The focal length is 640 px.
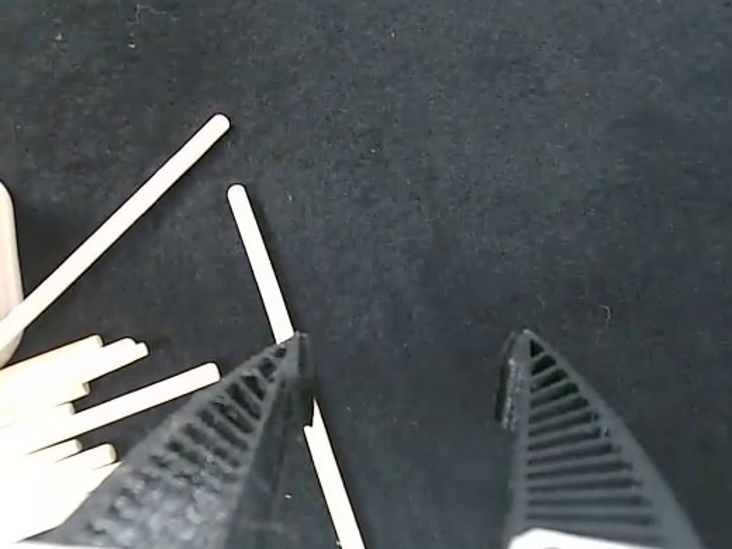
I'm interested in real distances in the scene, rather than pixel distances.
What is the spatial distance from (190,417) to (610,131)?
15.5 centimetres

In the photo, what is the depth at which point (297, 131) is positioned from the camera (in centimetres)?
20.7

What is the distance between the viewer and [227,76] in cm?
21.5

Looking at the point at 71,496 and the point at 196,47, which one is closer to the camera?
the point at 71,496

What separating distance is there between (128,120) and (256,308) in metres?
0.081

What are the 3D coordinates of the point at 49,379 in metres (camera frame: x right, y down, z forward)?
(-0.093, 0.031, 0.187)

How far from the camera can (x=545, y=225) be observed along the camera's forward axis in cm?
19.2

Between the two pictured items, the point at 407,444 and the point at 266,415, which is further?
the point at 407,444

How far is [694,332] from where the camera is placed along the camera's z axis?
180mm

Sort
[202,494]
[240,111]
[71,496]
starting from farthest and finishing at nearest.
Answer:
[240,111] → [71,496] → [202,494]

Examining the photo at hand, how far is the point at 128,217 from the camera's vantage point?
0.664ft

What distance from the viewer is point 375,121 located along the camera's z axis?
20.6cm

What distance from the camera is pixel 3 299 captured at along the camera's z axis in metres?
0.192

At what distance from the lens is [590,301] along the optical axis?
18.5 centimetres

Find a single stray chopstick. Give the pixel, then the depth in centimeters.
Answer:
(259,256), 19.5 centimeters

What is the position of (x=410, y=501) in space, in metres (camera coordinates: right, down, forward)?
(0.012, 0.062, 0.175)

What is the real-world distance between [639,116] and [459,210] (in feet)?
0.206

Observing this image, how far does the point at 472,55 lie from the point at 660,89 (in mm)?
59
